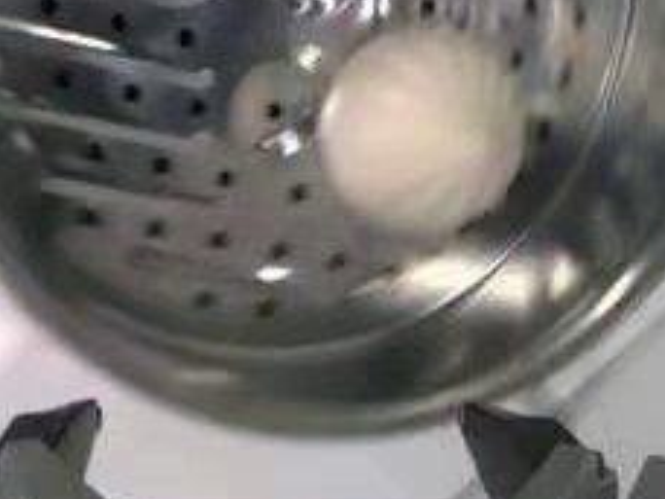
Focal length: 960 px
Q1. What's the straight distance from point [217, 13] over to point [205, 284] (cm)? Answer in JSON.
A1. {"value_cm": 10.1}

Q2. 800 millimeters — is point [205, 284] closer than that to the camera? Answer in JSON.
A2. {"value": true}

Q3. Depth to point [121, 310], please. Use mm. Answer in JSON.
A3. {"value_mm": 339}

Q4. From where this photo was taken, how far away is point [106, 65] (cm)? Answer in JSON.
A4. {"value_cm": 33.2}

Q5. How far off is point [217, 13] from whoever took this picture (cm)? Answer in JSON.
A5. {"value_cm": 34.4}

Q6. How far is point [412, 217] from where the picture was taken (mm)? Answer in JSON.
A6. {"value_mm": 379}

